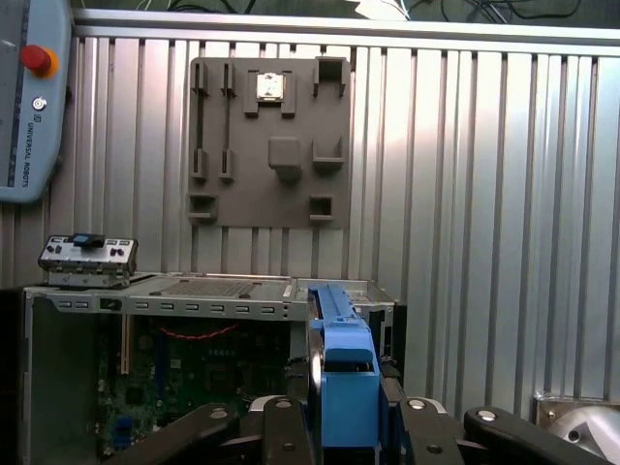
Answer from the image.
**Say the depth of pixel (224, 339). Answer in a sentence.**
From the viewpoint of this photo, pixel (224, 339) is 485 mm away.

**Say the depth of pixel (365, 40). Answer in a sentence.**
From the viewpoint of this photo, pixel (365, 40) is 499 mm away.

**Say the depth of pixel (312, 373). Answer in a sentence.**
From the viewpoint of this photo, pixel (312, 373) is 143 mm away.

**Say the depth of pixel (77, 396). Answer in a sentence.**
From the viewpoint of this photo, pixel (77, 396) is 441 mm away.

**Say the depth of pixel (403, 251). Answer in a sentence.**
From the viewpoint of this photo, pixel (403, 251) is 503 mm away.

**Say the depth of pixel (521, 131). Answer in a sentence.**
From the viewpoint of this photo, pixel (521, 131) is 500 mm away.

